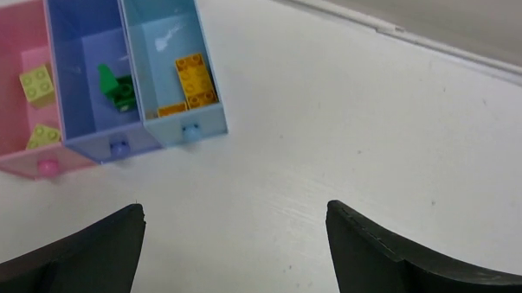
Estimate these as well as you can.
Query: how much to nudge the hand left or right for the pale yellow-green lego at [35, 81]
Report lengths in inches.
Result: 9.0 inches to the left or so.
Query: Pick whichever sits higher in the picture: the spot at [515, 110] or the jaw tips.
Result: In the picture, the spot at [515, 110] appears higher than the jaw tips.
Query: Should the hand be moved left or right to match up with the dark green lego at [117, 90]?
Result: I'd say left.
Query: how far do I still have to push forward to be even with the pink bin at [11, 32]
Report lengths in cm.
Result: About 27.4 centimeters.
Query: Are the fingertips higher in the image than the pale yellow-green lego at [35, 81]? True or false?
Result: False.
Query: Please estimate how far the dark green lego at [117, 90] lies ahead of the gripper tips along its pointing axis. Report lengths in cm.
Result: 20.8 centimeters or so.
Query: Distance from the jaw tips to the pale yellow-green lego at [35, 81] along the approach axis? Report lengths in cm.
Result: Approximately 23.4 centimeters.
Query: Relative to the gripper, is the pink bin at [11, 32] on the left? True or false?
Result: true
